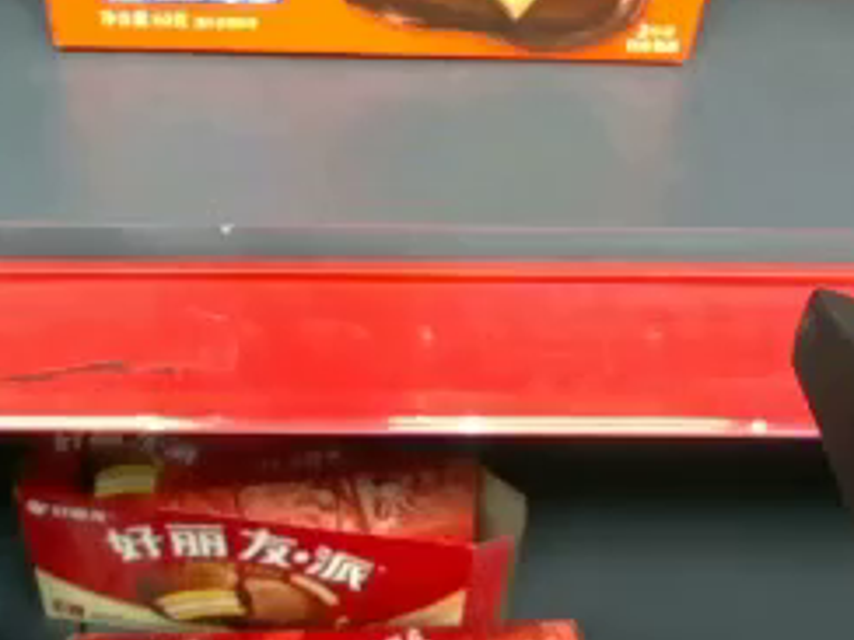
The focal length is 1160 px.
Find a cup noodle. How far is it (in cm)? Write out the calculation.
Position in the image: (285, 533)
Opposite edges: (21, 529), (518, 540)
Size in the image = sqrt((518 - 21)^2 + (540 - 529)^2) = 497 px
Physical size ≈ 25.6 cm
Depth = focal length * physical size / size in the image = 1160 * 25.6 / 497 = 59.8 cm
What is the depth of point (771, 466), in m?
0.715
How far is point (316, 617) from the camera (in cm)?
61.5
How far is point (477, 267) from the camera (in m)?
0.258
